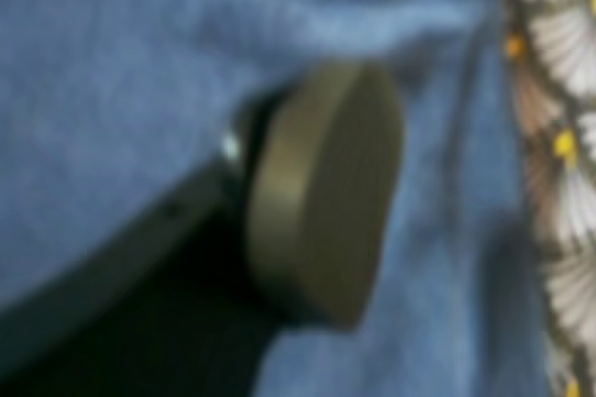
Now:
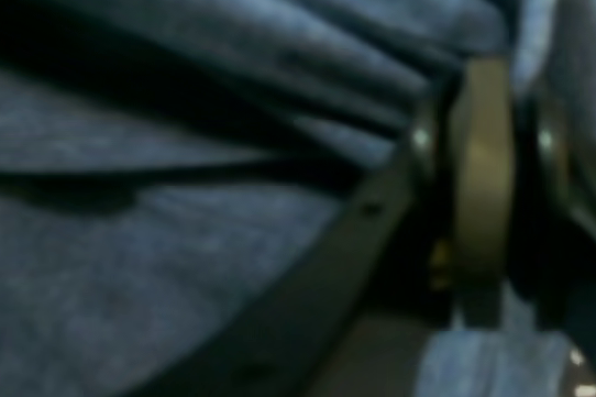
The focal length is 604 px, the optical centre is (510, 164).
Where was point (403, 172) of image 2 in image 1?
on the gripper
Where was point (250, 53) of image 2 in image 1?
out of view
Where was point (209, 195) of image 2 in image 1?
out of view
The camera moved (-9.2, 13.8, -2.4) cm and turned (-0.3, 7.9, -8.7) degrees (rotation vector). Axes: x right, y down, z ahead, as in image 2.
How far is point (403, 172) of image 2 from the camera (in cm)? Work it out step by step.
Same point in image 1: it moves with the camera, so can't triangulate
Depth by eye ≈ 9.1 cm
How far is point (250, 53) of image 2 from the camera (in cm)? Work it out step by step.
Same point in image 1: out of view, so can't triangulate
Depth by eye ≈ 11.9 cm
